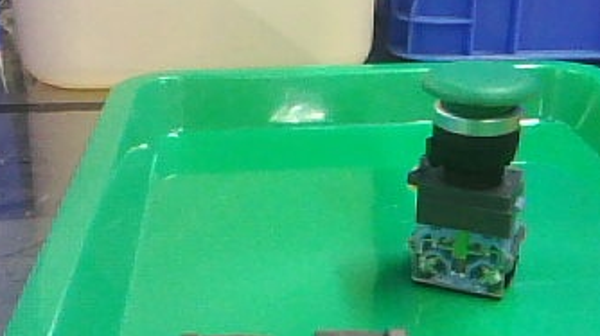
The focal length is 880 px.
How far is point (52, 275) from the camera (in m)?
0.266
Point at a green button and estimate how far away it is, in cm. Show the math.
Pixel: (484, 87)
Endpoints: (424, 86), (538, 86)
Size in the image = 538 - 424 = 114 px
Actual size ≈ 3.5 cm
Depth = focal length * actual size / size in the image = 880 * 3.5 / 114 = 27.0 cm
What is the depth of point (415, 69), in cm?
47.0
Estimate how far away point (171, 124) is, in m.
0.457
